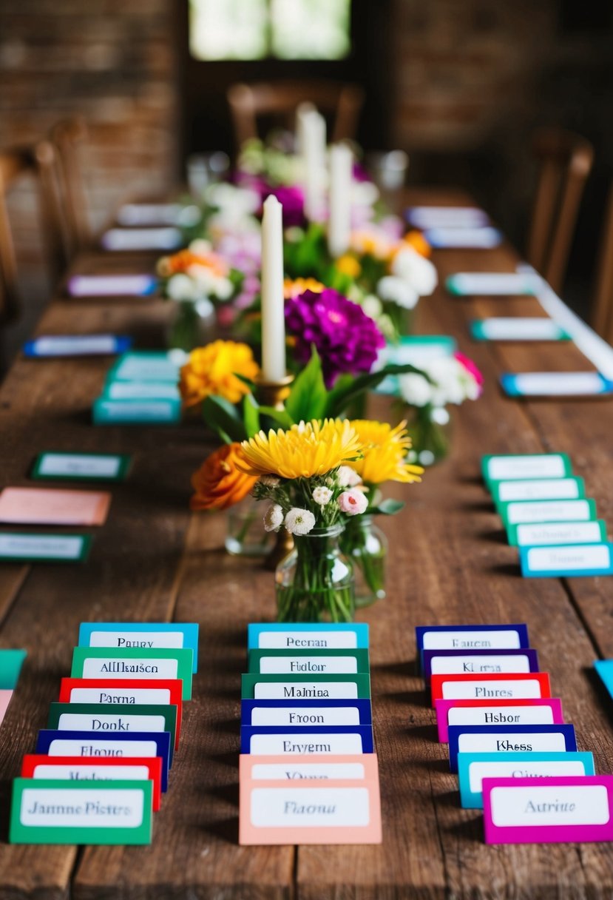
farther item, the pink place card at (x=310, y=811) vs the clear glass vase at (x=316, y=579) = The clear glass vase.
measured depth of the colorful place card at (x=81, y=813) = 99 cm.
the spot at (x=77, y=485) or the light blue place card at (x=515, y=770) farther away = The spot at (x=77, y=485).
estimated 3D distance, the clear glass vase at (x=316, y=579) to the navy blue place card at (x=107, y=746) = 22 cm.
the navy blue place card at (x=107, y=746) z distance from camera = 103 cm.
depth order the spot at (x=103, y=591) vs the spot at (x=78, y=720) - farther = The spot at (x=103, y=591).
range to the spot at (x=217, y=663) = 117 cm.
